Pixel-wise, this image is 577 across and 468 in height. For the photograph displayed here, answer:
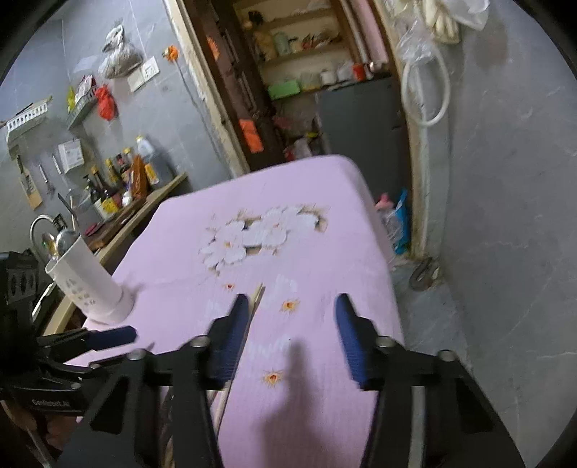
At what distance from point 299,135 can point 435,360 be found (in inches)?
79.87

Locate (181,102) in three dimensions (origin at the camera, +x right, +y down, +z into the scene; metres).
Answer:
(-0.413, -0.536, 0.649)

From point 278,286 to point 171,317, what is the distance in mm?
129

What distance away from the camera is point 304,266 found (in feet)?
0.712

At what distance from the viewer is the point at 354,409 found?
0.341 feet

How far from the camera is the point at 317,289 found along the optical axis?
189 mm

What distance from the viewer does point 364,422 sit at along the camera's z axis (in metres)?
0.096

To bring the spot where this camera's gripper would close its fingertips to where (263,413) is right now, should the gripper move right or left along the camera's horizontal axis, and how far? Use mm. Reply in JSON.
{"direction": "left", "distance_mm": 19}

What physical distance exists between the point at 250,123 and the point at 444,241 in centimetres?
140.4

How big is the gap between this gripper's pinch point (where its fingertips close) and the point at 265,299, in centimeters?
7.3

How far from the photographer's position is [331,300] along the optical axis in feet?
0.578

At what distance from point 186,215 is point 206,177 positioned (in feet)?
1.636

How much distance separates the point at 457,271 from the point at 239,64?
5.678 feet

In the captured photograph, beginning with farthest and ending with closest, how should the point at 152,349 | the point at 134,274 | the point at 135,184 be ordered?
the point at 135,184 → the point at 134,274 → the point at 152,349

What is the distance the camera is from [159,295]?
0.828ft

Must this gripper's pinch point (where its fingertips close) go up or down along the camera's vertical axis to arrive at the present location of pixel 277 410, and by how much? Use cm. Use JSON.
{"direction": "down", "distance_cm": 7.4}

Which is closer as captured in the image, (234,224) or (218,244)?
(218,244)

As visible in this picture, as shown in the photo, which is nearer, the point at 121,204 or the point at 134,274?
the point at 134,274

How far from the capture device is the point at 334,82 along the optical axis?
1.472 metres

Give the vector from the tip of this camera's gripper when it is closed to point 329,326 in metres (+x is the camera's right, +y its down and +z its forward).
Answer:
(0.029, 0.027, 0.028)

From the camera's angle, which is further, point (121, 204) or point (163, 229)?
point (121, 204)

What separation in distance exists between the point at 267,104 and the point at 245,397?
1757 mm

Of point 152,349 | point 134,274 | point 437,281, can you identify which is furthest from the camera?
point 437,281

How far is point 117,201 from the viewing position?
2.504ft

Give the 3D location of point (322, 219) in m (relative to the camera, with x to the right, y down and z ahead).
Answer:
(0.040, -0.028, 0.273)

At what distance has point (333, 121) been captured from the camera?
96.6 cm

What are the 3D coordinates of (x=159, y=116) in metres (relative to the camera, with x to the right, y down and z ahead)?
(-0.532, -0.514, 0.679)
